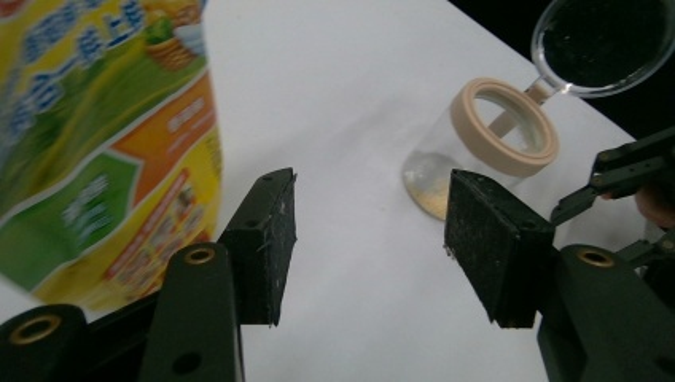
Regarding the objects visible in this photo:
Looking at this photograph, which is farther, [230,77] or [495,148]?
[230,77]

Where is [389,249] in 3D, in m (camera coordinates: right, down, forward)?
(0.041, 0.045, 0.264)

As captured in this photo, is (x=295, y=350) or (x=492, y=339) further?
(x=492, y=339)

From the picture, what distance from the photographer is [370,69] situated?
0.368 meters

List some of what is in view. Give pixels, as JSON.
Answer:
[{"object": "pouch", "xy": [96, 144]}]

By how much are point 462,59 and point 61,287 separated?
456 millimetres

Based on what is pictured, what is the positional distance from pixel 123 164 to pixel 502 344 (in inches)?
10.58

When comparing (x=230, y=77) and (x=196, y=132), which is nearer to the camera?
(x=196, y=132)

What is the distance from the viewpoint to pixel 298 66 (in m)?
0.337

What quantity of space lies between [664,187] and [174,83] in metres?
0.350

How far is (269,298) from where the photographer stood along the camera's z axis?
0.078 m

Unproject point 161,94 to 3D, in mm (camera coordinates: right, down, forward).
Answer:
(-58, -32, 115)

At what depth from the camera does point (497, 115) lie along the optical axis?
0.279m

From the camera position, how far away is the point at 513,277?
2.94 inches

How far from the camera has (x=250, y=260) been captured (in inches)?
2.94

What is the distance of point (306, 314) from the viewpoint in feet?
0.722

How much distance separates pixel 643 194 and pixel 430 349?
0.732ft

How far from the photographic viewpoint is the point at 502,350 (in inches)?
9.86
